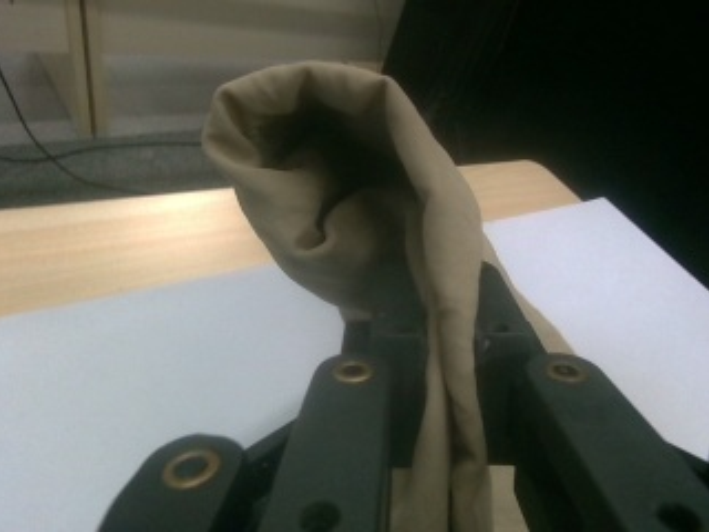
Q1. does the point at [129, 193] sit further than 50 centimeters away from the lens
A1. yes

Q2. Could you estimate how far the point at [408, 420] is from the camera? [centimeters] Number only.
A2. 8.0

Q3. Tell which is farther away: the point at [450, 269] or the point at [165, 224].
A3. point at [165, 224]

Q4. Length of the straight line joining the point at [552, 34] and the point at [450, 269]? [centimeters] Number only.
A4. 139.5

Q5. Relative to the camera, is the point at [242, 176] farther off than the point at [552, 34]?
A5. no

